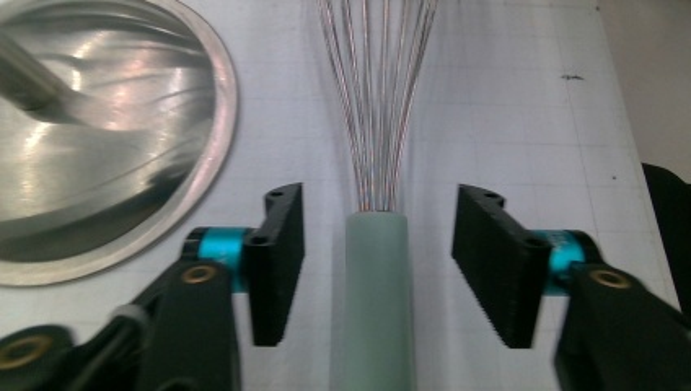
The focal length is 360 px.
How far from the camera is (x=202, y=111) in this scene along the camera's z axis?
0.515 ft

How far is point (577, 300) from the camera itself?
0.205 feet

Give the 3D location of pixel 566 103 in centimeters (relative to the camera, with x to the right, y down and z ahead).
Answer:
(10.5, -4.4, 16.7)

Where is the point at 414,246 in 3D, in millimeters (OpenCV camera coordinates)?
(28, 21, 145)

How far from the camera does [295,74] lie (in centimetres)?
16.9

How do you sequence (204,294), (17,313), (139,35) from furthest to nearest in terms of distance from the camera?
(139,35)
(17,313)
(204,294)

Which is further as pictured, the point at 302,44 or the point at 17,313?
the point at 302,44

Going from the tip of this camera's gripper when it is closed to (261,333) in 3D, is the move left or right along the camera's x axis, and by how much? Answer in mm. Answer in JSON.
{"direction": "left", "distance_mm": 28}

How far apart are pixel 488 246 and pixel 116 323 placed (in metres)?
0.077

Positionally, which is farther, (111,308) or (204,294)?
(111,308)

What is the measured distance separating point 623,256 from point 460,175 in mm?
74

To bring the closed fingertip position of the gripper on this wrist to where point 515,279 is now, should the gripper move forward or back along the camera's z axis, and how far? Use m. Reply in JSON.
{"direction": "back", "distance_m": 0.042}

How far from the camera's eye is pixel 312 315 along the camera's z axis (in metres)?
0.136

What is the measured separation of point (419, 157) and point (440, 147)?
0.011 meters

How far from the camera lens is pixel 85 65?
0.161 m

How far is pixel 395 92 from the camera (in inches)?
6.57

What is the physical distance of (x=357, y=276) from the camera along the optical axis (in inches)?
4.76

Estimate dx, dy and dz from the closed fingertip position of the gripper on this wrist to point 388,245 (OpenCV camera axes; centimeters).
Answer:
(0.5, 1.0, 0.8)

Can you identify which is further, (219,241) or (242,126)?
(242,126)

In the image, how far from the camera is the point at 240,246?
0.077 meters

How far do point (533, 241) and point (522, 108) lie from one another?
116 mm

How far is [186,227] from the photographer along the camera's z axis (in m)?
0.145

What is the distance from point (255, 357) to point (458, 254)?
3.32 inches

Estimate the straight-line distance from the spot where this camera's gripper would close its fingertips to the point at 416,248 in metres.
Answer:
0.039

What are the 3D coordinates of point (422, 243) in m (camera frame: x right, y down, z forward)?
(0.032, 0.020, 0.145)

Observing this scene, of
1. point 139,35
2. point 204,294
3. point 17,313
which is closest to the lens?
point 204,294
